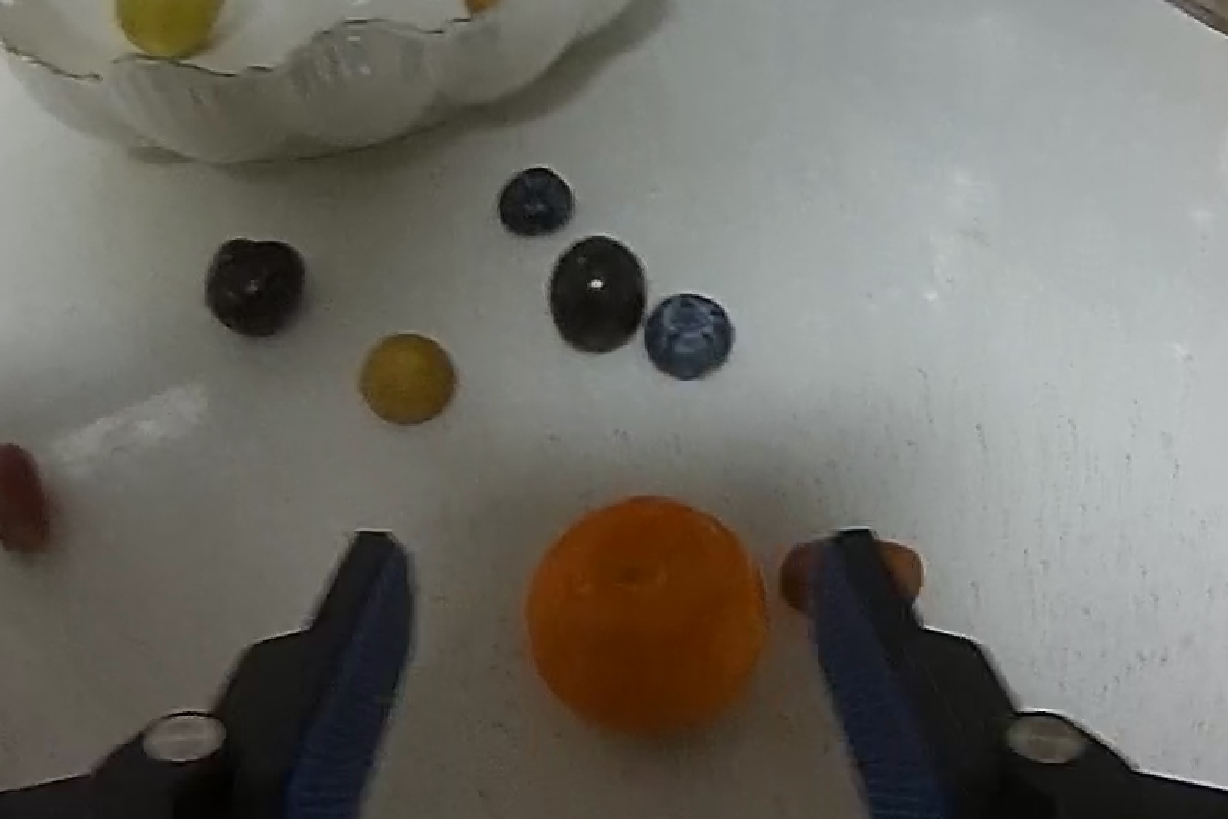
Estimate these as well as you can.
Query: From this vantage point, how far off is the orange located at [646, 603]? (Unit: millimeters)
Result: Its depth is about 164 mm.
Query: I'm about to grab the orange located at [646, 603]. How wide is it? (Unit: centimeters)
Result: Probably around 4.4 cm.
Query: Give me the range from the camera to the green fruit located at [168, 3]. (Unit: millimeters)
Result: Somewhere near 351 mm.
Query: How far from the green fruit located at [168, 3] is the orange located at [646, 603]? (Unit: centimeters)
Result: Straight line: 31.5 cm.
